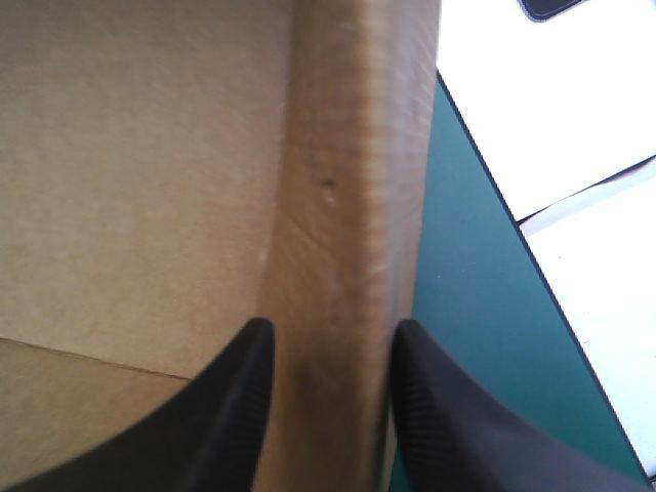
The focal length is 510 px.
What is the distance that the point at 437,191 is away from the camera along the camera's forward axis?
0.274 meters

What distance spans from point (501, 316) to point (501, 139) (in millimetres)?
96

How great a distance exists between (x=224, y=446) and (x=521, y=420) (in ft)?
0.145

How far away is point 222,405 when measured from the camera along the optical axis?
8.1 cm

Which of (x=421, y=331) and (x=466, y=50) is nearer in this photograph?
(x=421, y=331)

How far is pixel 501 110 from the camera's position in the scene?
0.282 m

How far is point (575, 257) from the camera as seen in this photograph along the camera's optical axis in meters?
0.280

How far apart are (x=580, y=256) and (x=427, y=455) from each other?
23.1 centimetres

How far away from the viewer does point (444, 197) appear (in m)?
0.274

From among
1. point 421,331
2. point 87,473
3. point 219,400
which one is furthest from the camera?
point 421,331

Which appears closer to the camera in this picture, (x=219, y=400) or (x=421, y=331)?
(x=219, y=400)

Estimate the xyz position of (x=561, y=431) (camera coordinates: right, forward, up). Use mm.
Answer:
(122, 267, -109)

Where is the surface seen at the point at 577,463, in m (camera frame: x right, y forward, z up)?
(0.033, 0.067, -0.032)

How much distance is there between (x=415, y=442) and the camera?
9.5cm

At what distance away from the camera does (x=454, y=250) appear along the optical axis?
0.896ft

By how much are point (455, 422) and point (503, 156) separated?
0.751 feet

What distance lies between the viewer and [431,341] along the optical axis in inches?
4.17
